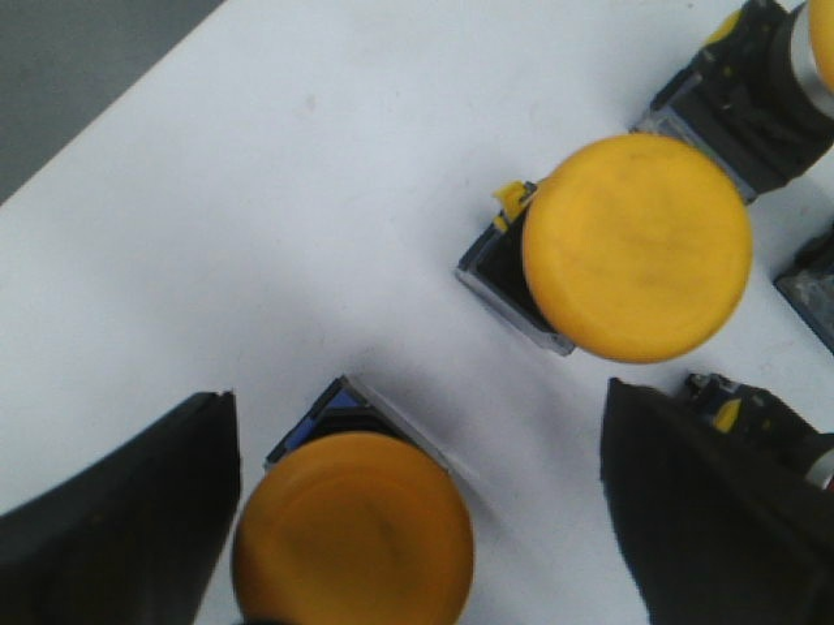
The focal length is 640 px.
### Find the true width of the yellow button near (639, 240). (Unit: centimeters) Just the number.
3.8

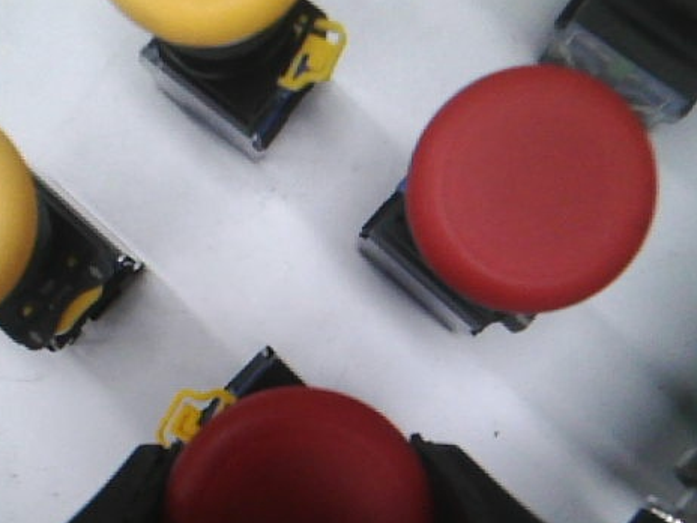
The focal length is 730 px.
### Find the true width of the red button near (532, 181). (Unit: centimeters) Just the number.
3.8

